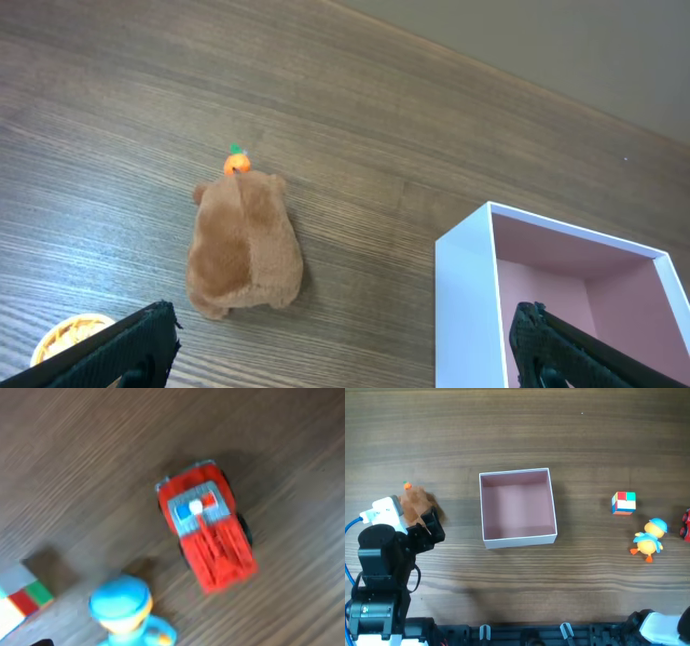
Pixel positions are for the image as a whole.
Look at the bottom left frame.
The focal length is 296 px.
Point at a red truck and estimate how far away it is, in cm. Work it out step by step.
Position in the image: (206, 525)
Endpoints: (183, 472), (235, 582)
Span in pixels = √((235 − 183)² + (582 − 472)²) = 122 px
Real span ≈ 9.4 cm
Distance from the camera = focal length × real span ÷ span in pixels = 296 × 9.4 ÷ 122 = 22.8 cm
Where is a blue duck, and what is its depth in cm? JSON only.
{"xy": [131, 624], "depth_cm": 26.0}
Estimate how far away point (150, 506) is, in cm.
28.1
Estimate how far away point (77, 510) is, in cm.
28.3
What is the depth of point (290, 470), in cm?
27.3
